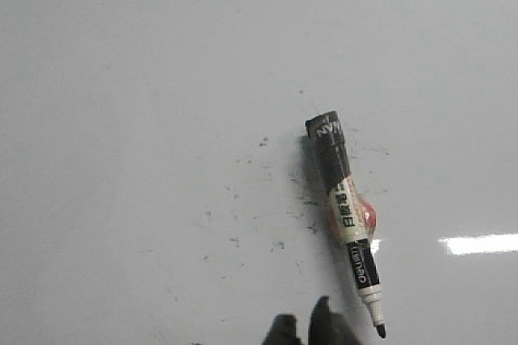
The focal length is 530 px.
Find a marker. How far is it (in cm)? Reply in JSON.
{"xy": [325, 131], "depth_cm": 32.4}
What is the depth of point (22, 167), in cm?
35.0
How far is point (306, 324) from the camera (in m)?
0.341
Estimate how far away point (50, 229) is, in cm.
34.6
